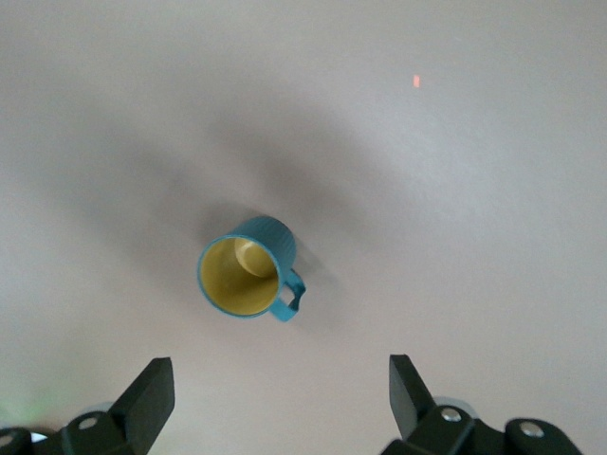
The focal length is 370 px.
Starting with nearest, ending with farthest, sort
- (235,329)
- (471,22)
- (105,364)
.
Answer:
(471,22), (235,329), (105,364)

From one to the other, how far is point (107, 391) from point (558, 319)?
0.580 meters

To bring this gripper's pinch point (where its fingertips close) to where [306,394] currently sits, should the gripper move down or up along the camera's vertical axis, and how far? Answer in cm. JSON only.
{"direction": "down", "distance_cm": 15.0}

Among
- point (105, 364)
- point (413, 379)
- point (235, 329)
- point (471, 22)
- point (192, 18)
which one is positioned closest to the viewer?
point (413, 379)

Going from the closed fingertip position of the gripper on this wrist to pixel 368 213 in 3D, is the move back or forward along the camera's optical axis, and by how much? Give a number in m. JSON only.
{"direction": "forward", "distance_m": 0.233}

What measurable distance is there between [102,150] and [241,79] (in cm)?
18.9

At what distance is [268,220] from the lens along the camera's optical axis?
40.1 centimetres

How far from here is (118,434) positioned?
100 mm

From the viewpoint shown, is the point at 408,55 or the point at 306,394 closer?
the point at 408,55

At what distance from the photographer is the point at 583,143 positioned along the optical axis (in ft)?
1.140

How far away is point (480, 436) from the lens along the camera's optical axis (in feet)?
0.327

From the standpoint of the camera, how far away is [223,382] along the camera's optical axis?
18.83 inches

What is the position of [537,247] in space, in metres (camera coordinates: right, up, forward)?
(0.239, -0.020, 0.376)

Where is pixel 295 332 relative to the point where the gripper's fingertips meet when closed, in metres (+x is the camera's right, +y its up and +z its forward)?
(-0.002, -0.065, 0.281)

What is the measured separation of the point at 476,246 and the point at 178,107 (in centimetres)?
35.6

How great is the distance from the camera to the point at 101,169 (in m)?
0.436

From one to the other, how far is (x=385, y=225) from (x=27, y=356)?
21.12 inches

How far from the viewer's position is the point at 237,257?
0.427 meters

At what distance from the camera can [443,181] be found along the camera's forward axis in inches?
14.82

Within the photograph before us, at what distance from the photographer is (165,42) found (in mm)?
389

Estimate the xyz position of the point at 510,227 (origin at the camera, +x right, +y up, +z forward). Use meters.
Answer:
(0.211, 0.001, 0.376)

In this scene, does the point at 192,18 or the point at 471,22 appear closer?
the point at 471,22

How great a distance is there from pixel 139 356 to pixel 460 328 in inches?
16.11

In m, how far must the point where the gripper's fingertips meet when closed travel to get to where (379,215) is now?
0.259

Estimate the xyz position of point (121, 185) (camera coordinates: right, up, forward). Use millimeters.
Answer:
(-220, 52, 436)

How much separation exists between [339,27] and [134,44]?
22.2 cm

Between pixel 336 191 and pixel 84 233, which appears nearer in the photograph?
pixel 336 191
